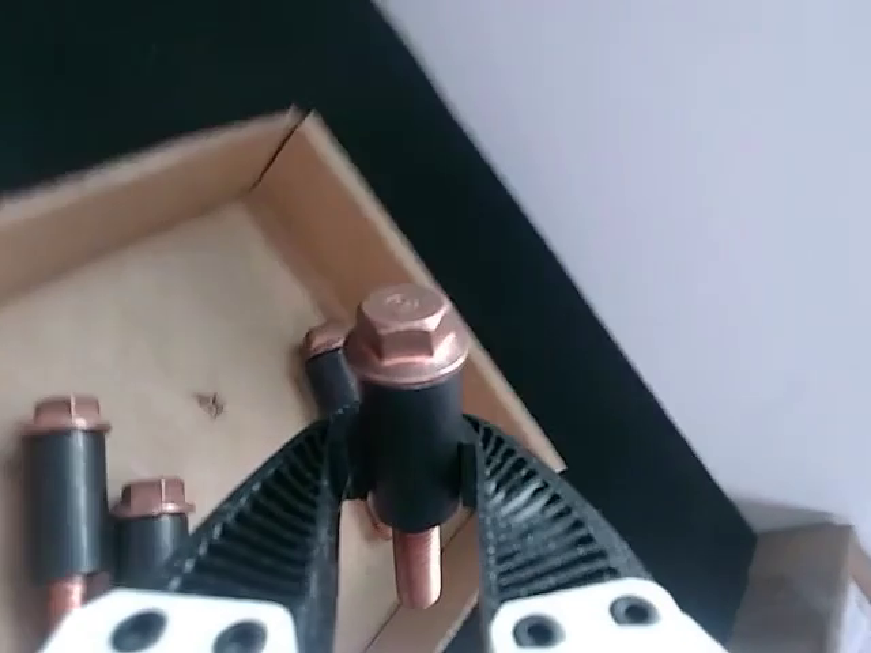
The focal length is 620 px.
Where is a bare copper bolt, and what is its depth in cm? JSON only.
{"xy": [415, 551], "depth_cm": 13.2}
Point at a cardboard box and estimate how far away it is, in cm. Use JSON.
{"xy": [806, 604], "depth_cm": 28.1}
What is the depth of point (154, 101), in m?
0.258
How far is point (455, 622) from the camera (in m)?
0.188
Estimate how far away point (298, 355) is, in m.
0.222
